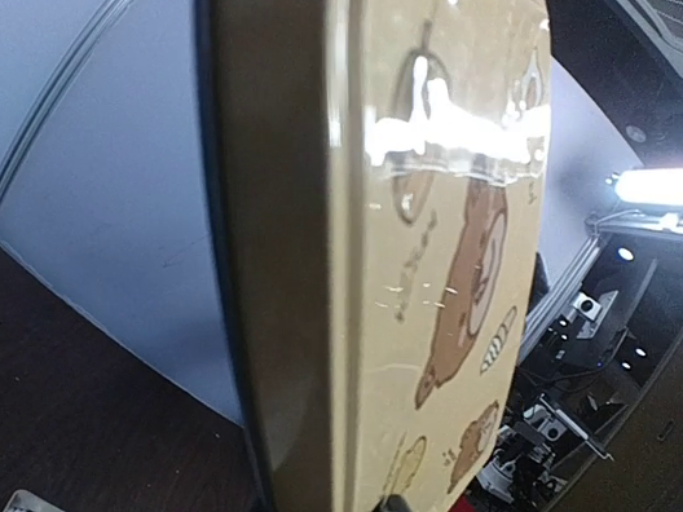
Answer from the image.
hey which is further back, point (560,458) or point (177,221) point (560,458)
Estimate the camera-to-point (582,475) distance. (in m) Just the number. 2.44
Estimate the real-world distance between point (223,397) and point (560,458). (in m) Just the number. 3.15
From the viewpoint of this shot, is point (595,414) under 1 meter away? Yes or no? No.
